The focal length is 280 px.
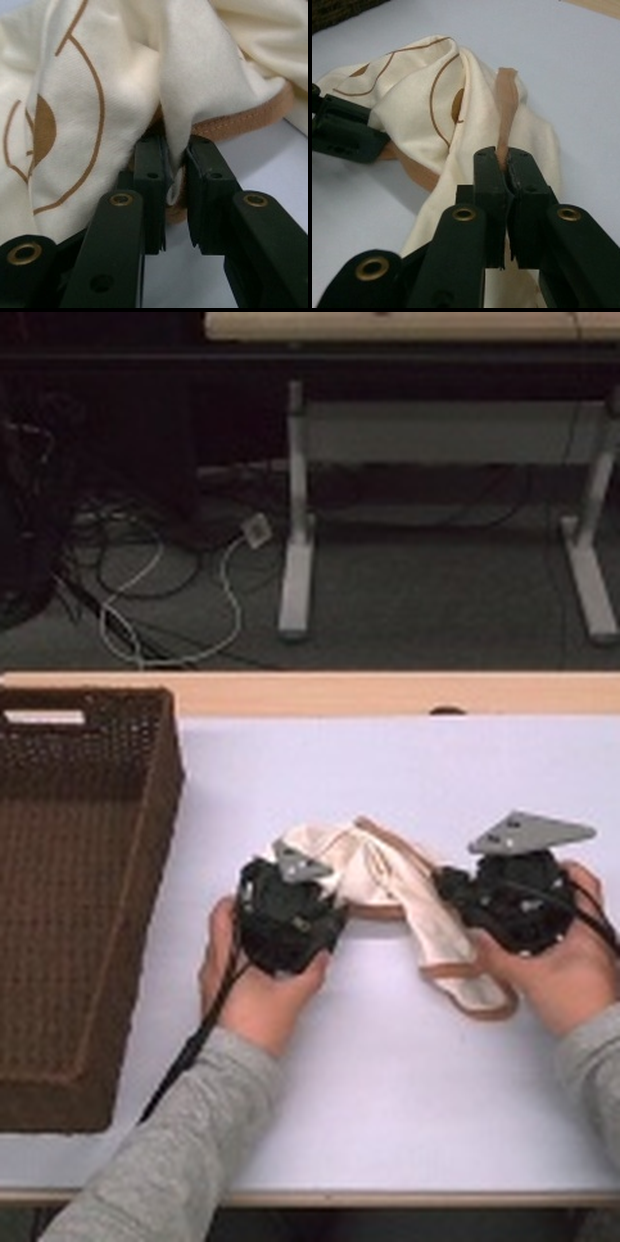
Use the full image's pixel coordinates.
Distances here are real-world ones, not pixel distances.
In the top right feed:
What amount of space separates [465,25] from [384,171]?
0.593 ft

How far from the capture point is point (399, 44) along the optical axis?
264 mm

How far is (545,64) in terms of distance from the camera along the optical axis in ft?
0.790

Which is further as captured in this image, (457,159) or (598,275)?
(457,159)

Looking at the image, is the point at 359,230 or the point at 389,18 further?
the point at 389,18

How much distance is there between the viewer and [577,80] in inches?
8.96

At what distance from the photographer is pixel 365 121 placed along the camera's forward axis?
171 mm

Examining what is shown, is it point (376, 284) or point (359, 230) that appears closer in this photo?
point (376, 284)

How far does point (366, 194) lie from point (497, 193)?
118 mm

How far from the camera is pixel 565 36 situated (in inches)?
10.42

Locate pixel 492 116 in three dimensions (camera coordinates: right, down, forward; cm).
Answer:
(1.2, -1.8, 13.1)

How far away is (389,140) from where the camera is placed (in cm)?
17.0

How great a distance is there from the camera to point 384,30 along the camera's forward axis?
0.917ft

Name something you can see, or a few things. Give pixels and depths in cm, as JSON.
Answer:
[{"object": "cloth", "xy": [462, 109], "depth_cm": 14.0}]

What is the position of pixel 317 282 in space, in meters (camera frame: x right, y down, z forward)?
(-0.075, 0.066, 0.144)

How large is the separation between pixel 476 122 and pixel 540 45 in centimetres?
16.9

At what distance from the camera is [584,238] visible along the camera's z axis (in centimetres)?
6.2

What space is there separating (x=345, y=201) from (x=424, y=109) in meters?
0.078
